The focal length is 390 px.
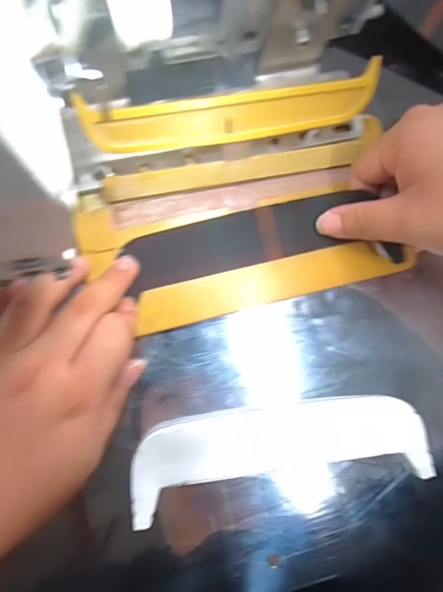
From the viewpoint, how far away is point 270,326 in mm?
270

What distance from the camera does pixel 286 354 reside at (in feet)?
0.881

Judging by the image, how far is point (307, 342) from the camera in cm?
27.2

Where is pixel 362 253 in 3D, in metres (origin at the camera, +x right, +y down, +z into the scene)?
(0.098, -0.029, 0.272)

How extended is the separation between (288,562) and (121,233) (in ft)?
0.788

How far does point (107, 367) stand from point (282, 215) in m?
0.151

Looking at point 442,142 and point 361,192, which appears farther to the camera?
point 361,192

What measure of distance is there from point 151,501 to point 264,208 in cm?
19.9

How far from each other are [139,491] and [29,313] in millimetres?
124

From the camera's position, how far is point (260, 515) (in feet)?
0.843

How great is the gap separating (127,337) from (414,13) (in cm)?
30.1

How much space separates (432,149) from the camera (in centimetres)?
20.2

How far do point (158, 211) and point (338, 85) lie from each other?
14.2cm

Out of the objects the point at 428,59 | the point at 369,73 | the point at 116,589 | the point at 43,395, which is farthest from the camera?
the point at 116,589

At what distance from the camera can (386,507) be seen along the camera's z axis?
266mm

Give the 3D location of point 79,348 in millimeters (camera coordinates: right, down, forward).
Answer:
(-75, 28, 206)

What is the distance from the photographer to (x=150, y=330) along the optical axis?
0.253 m

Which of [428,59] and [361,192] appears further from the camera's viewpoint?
[428,59]

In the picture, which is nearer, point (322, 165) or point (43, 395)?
point (43, 395)

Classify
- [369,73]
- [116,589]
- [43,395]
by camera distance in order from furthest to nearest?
[116,589] > [369,73] > [43,395]

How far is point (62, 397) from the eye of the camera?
0.193 meters

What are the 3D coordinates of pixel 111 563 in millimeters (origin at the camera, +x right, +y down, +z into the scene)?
(-97, 235, 345)

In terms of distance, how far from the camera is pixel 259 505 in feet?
0.845
